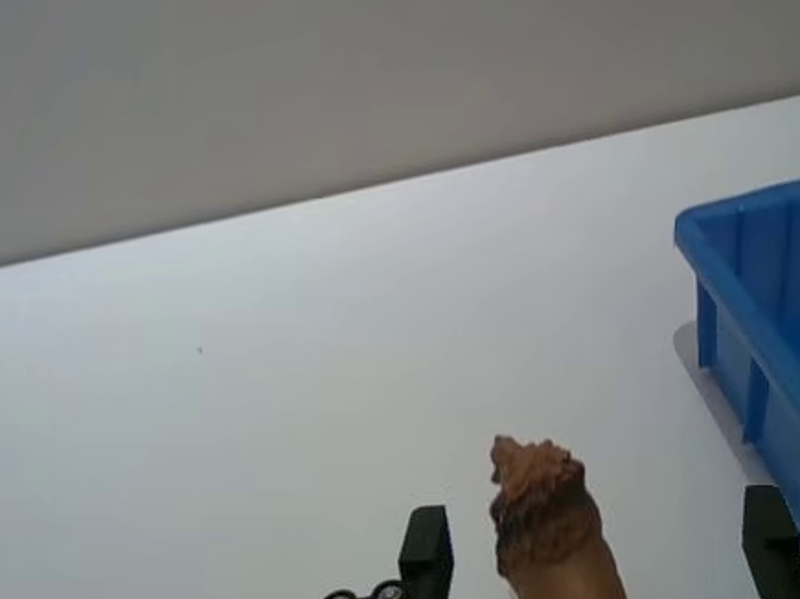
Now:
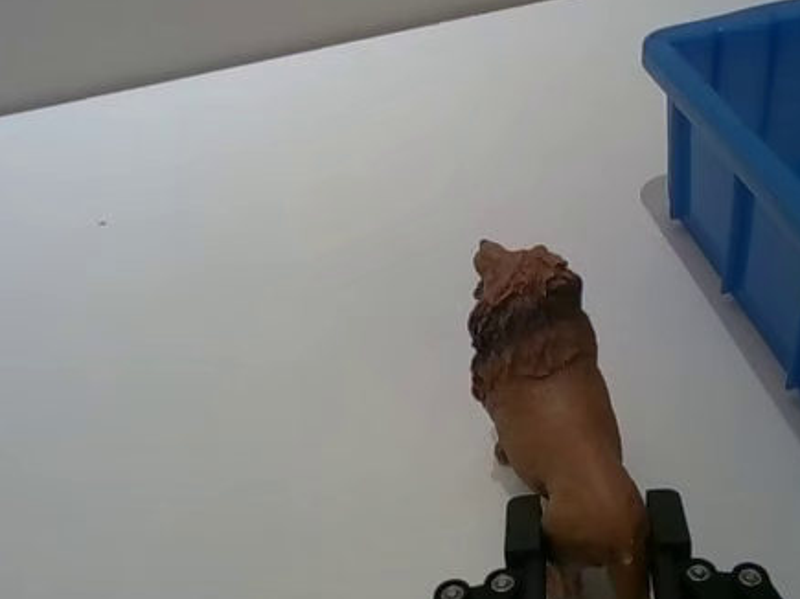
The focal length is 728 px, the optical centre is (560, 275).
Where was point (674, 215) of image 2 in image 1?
[702, 363]
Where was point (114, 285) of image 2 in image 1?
[204, 411]
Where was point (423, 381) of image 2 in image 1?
[474, 518]
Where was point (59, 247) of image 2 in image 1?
[156, 371]
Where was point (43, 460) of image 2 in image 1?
[145, 579]
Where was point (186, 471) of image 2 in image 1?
[267, 596]
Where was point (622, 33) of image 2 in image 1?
[657, 172]
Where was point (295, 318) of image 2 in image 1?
[361, 451]
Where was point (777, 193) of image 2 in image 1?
[785, 384]
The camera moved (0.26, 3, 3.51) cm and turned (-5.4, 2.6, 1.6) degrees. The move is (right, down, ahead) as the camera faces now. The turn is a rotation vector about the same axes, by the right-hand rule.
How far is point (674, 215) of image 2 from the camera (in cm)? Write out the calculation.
In image 1: (702, 363)
Lens distortion: small
With the camera's turn undone = (702, 363) rotated by (5.4, -2.6, -1.6) degrees = (669, 290)
Shift in y = 290 - 215 = 75 px
Pixels from centre = 290 - 275 = 15 px
Depth = (focal length · move down - pixels from centre · move ahead) / shift = (728 · 3 - 15 · 3.51) / 75 = (2184 - 52.65) / 75 = 2131.35 / 75 = 28.4 cm
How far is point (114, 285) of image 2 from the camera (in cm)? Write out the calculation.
In image 1: (204, 411)
Lens distortion: small
With the camera's turn undone = (204, 411) rotated by (5.4, -2.6, -1.6) degrees = (170, 354)
Shift in y = 354 - 285 = 69 px
Pixels from centre = 354 - 275 = 79 px
Depth = (focal length · move down - pixels from centre · move ahead) / shift = (728 · 3 - 79 · 3.51) / 69 = (2184 - 277.29) / 69 = 1906.71 / 69 = 27.6 cm
